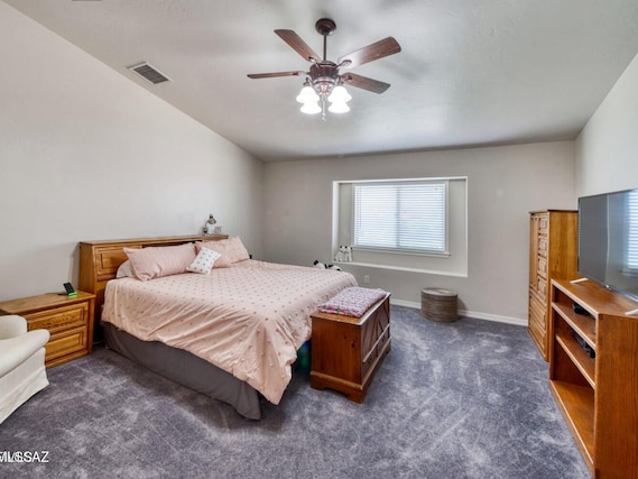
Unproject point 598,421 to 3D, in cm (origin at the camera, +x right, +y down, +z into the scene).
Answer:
(135, 88, 144)

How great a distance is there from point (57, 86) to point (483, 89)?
3946mm

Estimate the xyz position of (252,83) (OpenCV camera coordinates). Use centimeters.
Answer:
(-68, -158, 288)

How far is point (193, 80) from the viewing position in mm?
2993

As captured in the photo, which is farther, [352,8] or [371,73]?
[371,73]

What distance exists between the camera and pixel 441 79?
248cm

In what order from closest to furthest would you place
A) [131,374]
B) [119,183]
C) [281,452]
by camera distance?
[281,452] → [131,374] → [119,183]

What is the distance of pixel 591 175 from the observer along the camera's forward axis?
2914mm

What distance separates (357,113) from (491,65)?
1328mm

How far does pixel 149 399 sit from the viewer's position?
6.59 ft

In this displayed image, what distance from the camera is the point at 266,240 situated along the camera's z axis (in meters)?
5.55

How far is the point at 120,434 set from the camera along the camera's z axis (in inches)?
65.9

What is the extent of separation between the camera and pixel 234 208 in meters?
4.87

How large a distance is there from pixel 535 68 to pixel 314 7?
68.6 inches

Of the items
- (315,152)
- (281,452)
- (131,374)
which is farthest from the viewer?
(315,152)

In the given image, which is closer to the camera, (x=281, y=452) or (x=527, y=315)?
(x=281, y=452)

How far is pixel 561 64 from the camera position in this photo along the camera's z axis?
86.1 inches

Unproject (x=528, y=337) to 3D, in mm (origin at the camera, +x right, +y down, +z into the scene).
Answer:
(2346, 1099, 3319)

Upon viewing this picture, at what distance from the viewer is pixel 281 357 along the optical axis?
1811 mm

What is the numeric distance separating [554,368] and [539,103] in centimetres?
230

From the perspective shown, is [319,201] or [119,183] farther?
[319,201]

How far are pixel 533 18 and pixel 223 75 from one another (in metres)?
2.50

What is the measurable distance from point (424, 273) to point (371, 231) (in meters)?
1.10
